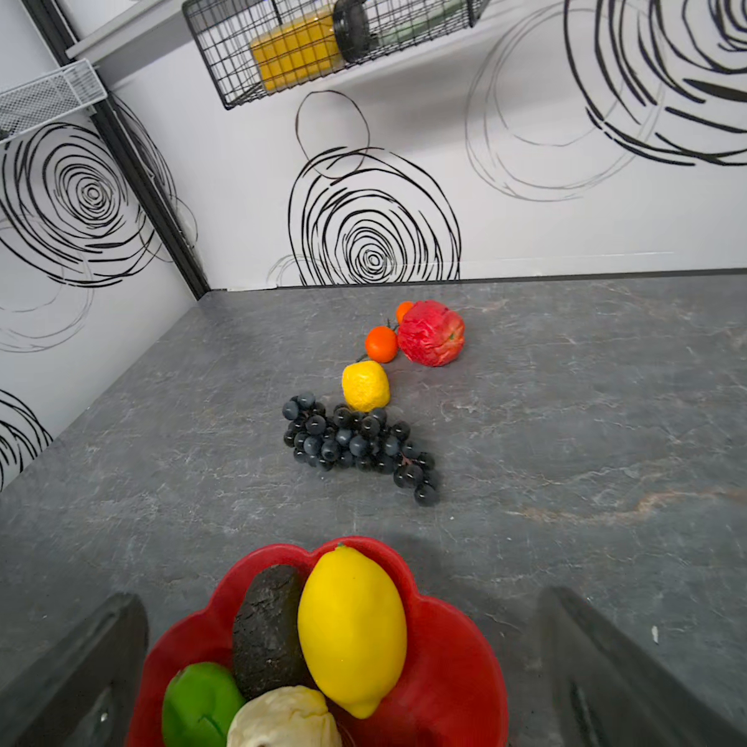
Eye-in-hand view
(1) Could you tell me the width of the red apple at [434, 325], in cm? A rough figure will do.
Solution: roughly 7 cm
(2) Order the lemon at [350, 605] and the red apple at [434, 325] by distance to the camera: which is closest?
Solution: I'd say the lemon.
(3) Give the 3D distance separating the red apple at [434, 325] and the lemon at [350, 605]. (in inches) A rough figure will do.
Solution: Straight line: 11 in.
